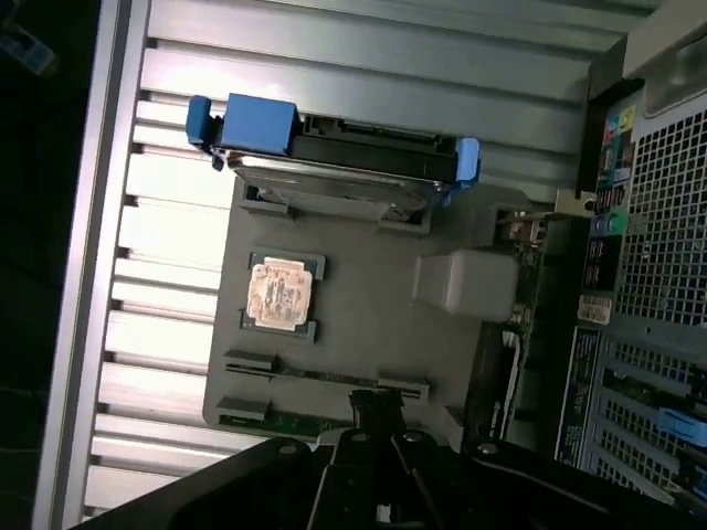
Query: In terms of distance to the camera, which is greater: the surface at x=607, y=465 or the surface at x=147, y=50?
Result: The surface at x=147, y=50
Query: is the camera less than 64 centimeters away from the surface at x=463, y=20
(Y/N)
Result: Y
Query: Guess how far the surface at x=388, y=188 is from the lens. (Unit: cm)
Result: 18.3 centimeters
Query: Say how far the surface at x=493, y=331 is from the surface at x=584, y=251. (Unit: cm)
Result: 10.9 centimeters
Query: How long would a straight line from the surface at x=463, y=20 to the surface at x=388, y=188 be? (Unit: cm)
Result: 22.1 centimeters
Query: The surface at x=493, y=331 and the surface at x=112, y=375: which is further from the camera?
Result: The surface at x=112, y=375
